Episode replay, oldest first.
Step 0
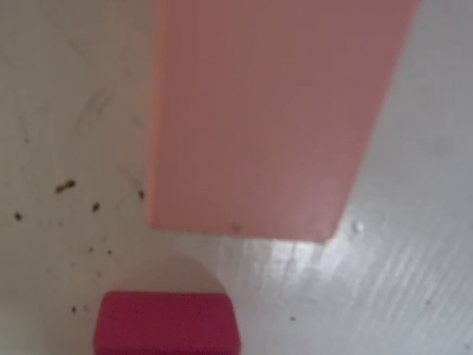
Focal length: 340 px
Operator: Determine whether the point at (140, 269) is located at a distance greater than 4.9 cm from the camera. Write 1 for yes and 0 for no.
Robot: 1
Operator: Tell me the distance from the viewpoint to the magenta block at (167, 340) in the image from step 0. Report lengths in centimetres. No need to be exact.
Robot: about 6 cm
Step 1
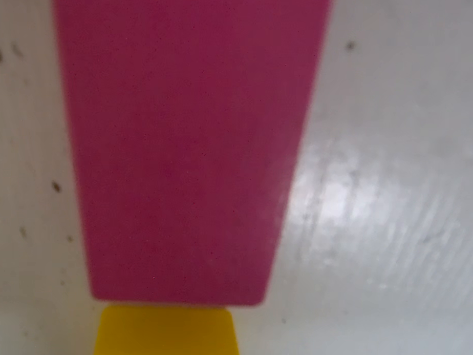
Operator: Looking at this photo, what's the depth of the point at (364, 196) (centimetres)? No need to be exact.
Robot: about 7 cm
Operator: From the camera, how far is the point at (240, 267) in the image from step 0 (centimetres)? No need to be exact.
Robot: about 7 cm
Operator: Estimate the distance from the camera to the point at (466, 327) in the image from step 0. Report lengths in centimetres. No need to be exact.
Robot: about 9 cm
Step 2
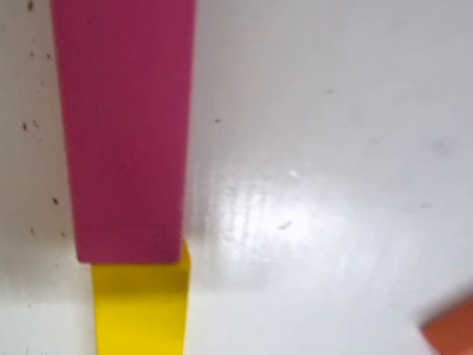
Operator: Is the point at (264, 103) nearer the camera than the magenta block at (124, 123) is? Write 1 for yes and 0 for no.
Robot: 0
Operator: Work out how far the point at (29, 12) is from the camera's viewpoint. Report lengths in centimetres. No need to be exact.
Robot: about 7 cm
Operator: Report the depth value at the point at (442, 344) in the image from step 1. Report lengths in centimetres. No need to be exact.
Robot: about 9 cm
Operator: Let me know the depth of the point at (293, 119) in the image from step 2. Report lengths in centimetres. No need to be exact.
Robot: about 10 cm
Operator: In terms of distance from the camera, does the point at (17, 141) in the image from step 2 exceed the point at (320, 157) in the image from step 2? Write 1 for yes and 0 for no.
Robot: 0
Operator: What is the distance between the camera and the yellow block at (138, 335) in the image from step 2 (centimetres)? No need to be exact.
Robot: about 10 cm
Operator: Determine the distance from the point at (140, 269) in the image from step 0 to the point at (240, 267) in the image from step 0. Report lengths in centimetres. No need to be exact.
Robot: about 2 cm
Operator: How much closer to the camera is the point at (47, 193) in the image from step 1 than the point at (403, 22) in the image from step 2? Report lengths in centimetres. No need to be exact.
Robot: 4 cm
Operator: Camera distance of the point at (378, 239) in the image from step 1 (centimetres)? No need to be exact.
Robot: about 7 cm
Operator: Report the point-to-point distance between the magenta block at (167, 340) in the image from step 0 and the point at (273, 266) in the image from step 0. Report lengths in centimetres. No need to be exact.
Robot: about 3 cm
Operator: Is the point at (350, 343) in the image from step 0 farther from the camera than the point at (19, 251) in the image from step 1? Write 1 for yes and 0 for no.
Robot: 1
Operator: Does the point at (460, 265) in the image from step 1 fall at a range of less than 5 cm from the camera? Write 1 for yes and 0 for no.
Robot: 0
